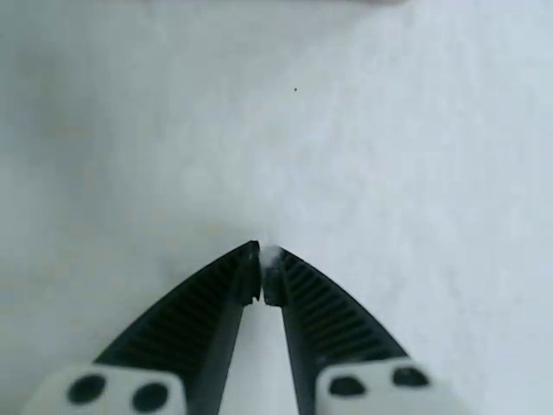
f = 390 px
[request] distance camera pixel (226, 92)
Report lengths in mm. A rough figure will do.
[reply] ~154 millimetres
[request] Estimate the true distance between pixel (226, 92) and pixel (76, 127). Report lengths in mm. A rough figure will do.
[reply] ~59 millimetres
[request] Range to pixel (405, 309)? Report lengths in mm. A rough figure will do.
[reply] ~150 millimetres
[request] In this picture, how far from the camera is pixel (181, 60)? Report lengths in mm. A rough figure will do.
[reply] ~154 millimetres
[request] How far does pixel (147, 181) lie from the point of view of this shot? Report lengths in mm. A rough figure will do.
[reply] ~151 millimetres
